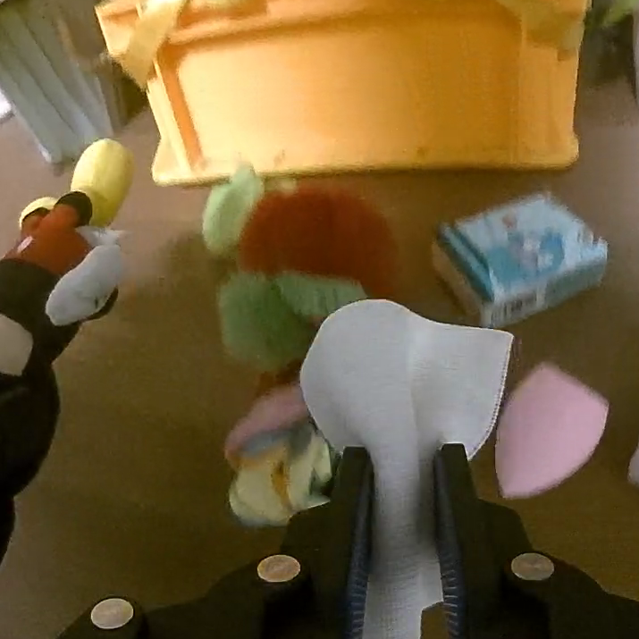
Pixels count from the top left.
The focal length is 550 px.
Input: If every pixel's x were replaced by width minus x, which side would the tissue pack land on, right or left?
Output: left
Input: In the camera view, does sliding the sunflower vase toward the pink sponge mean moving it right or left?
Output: right
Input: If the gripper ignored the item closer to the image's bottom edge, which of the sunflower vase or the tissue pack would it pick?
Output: the sunflower vase
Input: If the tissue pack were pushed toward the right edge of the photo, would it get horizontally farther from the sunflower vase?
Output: yes
